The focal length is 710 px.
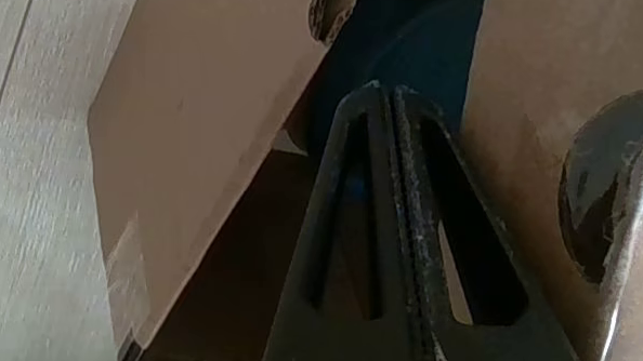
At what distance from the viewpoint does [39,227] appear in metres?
0.346

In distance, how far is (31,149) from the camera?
311mm

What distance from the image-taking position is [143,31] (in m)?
0.259

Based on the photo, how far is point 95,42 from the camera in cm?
28.1

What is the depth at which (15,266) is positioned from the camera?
1.187ft

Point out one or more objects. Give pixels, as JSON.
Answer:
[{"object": "base wall", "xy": [241, 13]}]

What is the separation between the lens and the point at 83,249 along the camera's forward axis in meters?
0.368

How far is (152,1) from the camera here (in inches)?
10.12

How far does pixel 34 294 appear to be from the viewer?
382 mm
